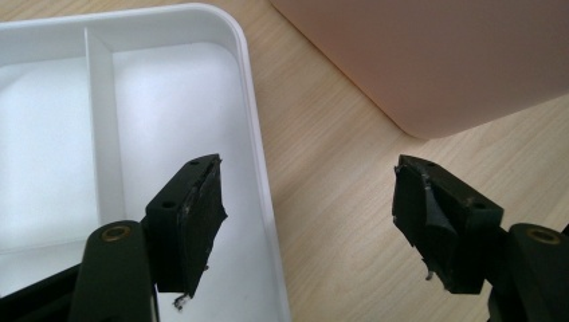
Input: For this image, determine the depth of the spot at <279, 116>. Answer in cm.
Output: Close to 17.2 cm.
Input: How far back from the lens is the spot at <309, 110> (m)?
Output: It's about 0.174 m away.
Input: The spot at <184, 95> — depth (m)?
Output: Close to 0.170 m.
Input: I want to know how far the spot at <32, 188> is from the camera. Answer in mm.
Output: I'd say 156 mm.
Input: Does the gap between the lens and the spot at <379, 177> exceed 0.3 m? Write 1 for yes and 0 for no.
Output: 0
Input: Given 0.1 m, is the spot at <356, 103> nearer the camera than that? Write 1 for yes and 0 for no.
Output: 0
